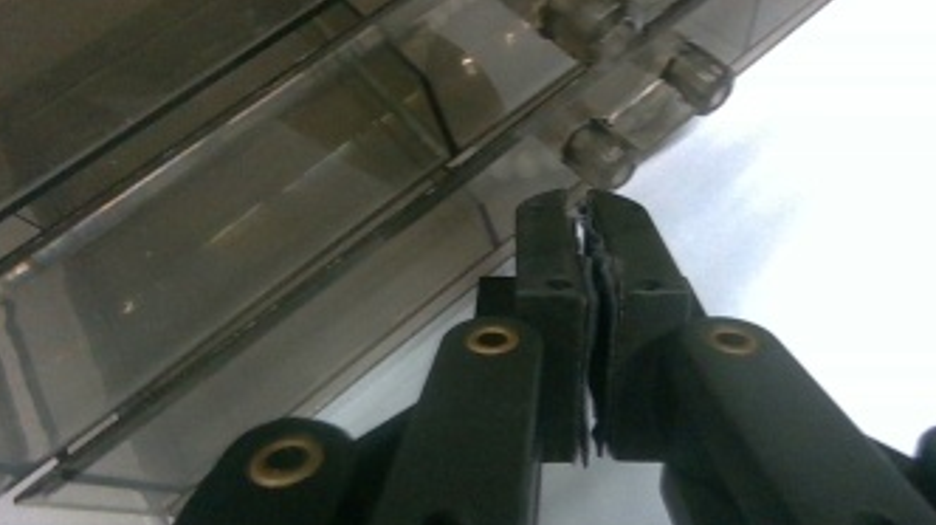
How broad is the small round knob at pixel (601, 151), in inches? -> 0.5 inches
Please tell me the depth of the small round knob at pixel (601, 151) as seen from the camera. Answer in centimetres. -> 10.9 centimetres
